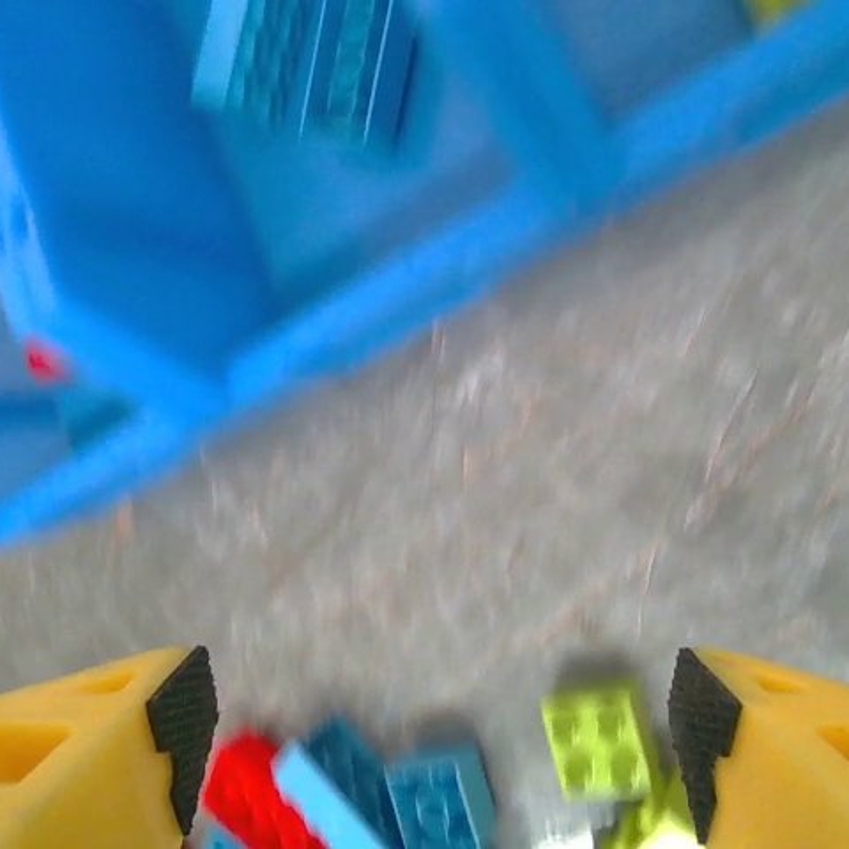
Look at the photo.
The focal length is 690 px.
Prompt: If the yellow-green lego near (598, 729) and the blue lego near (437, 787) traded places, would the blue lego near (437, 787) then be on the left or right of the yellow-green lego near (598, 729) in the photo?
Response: right

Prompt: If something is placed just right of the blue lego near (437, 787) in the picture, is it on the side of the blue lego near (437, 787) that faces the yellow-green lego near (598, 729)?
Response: yes

